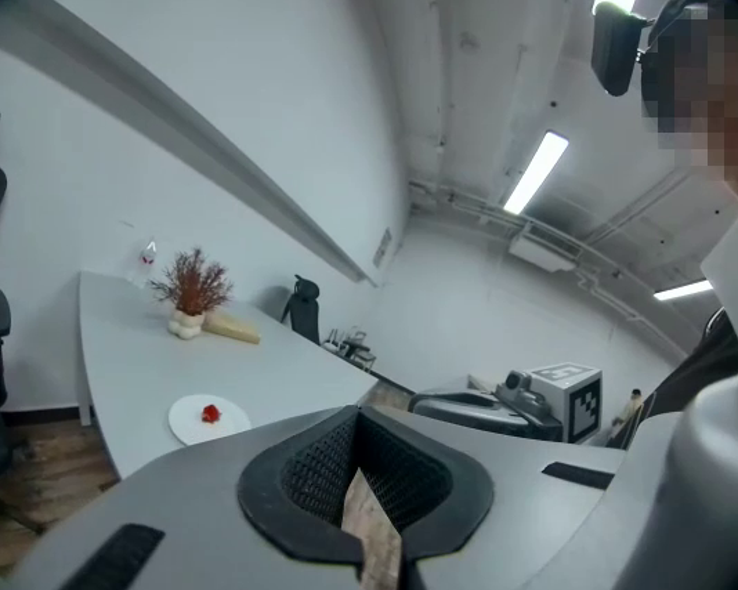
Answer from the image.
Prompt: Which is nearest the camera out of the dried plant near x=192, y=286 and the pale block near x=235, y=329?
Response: dried plant

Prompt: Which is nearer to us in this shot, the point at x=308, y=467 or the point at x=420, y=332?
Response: point at x=308, y=467

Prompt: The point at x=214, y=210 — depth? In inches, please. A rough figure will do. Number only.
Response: 34

